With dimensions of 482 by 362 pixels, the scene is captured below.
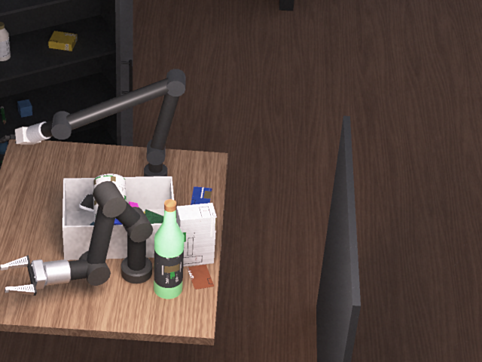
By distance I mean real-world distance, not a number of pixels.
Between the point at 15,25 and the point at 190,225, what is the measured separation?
146.0cm

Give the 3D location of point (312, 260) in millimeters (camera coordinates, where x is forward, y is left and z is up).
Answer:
(4176, -256, -282)

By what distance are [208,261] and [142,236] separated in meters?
0.245

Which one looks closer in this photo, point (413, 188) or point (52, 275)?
point (52, 275)

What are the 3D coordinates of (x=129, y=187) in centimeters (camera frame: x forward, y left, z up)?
(329.2, 31.3, -1.8)

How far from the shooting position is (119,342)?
12.564 ft

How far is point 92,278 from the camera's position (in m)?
3.006

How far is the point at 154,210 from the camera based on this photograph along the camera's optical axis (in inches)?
131.84

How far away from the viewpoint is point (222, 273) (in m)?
4.100

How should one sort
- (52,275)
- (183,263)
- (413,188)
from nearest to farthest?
(52,275) < (183,263) < (413,188)

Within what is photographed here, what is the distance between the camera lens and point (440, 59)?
17.087ft

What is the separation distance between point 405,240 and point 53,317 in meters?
1.675

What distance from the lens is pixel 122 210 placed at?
2.938m

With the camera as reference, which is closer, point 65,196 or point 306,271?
point 65,196

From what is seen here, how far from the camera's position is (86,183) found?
3268mm

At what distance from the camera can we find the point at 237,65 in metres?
5.084

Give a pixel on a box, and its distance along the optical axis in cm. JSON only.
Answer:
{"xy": [197, 233], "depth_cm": 311.7}

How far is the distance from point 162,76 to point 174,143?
46.0cm
